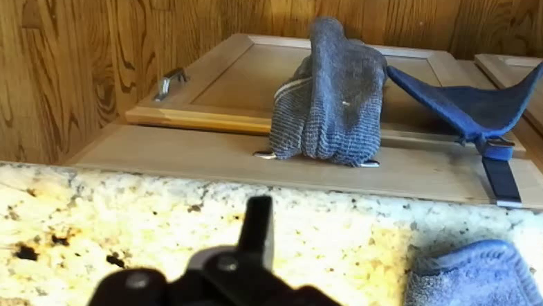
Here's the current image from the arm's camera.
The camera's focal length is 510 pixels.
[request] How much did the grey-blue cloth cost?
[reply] Can't tell from the photo
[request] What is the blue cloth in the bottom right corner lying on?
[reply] The speckled countertop
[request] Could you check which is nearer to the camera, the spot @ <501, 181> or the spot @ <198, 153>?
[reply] The spot @ <501, 181>.
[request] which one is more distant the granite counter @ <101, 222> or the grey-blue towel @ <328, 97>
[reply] The grey-blue towel.
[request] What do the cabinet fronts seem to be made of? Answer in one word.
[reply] Wood
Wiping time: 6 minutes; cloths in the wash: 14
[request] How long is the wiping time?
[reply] 6 minutes
